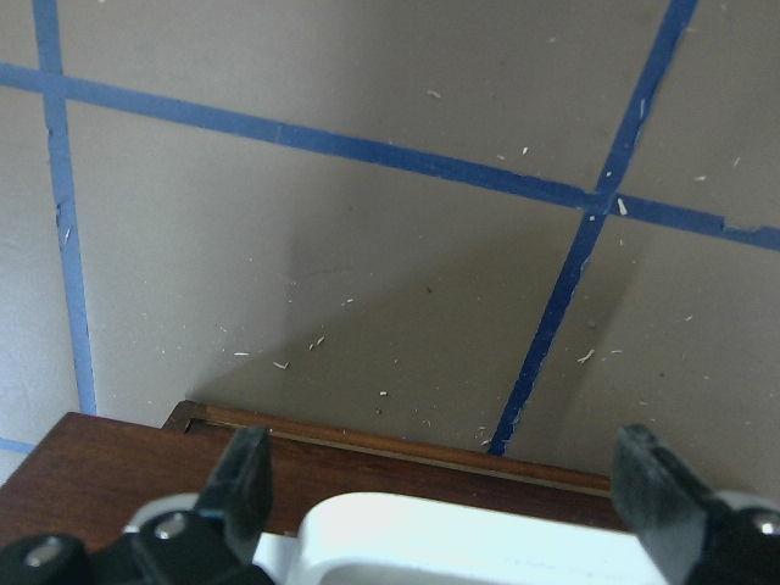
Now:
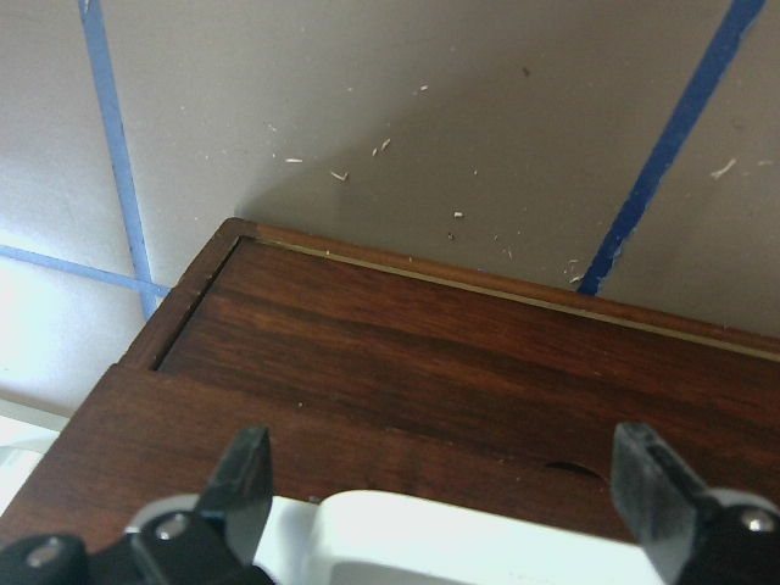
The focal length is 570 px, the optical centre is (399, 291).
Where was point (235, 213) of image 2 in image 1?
[187, 397]
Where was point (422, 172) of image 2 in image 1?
[351, 362]
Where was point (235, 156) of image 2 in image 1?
[189, 351]
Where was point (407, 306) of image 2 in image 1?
[342, 478]
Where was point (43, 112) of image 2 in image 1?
[13, 317]
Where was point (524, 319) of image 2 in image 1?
[444, 483]
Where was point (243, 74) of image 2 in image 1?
[199, 290]
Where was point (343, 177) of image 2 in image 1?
[284, 366]
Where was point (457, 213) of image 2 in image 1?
[382, 393]
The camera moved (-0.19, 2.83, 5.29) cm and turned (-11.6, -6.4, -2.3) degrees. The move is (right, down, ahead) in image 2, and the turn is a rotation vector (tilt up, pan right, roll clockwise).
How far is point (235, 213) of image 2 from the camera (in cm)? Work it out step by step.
Match in image 1: (187, 397)
Lens distortion: small
Without the rotation = (187, 397) rotated by (11.6, 6.4, 2.3) degrees = (258, 272)
Disparity in y = 272 - 213 = 59 px
Pixels from centre = 272 - 291 = -19 px
Depth = (focal length × move down - pixels from centre × move ahead) / disparity = (570 × 2.83 - (-19) × 5.29) / 59 = (1613.1 - (-100.51)) / 59 = 1713.61 / 59 = 29.0 cm
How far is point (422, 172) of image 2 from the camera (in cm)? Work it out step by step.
Match in image 1: (351, 362)
Lens distortion: small
Without the rotation = (351, 362) rotated by (11.6, 6.4, 2.3) degrees = (415, 245)
Disparity in y = 245 - 172 = 73 px
Pixels from centre = 245 - 291 = -46 px
Depth = (focal length × move down - pixels from centre × move ahead) / disparity = (570 × 2.83 - (-46) × 5.29) / 73 = (1613.1 - (-243.34)) / 73 = 1856.44 / 73 = 25.4 cm
